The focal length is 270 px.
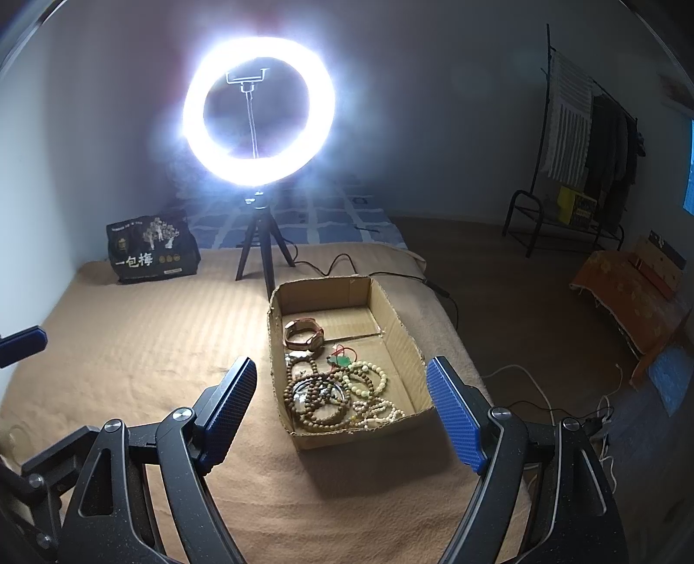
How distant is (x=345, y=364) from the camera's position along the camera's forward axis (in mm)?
371

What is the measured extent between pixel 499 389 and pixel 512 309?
1.589 ft

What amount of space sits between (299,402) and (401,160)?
1650 mm

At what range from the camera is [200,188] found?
3.507 ft

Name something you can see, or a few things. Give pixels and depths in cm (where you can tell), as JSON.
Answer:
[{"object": "brown leather watch", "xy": [304, 334], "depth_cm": 41.2}, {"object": "red cord", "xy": [343, 359]}, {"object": "shallow cardboard box", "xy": [408, 343], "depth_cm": 34.5}, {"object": "orange-covered seat", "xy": [629, 282]}, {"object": "black tripod", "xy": [264, 241], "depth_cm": 46.9}, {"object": "black printed bag", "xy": [152, 247], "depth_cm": 49.9}]

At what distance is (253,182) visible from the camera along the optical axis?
415mm

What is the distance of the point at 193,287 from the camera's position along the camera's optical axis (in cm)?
51.4

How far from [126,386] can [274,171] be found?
0.429m

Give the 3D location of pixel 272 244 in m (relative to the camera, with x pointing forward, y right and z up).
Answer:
(0.701, -0.187, 0.121)

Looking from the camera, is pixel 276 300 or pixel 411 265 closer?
pixel 276 300

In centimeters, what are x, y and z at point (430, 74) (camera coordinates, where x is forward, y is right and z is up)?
(120.9, 55.9, 134.3)

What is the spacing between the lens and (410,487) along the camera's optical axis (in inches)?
9.07

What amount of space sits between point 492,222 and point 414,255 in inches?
62.94

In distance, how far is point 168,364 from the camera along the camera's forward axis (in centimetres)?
34.8

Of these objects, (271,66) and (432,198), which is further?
(432,198)

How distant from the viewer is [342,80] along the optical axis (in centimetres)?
123.9

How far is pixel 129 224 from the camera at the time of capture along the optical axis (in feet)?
1.509

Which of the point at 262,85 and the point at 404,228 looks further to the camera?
the point at 404,228
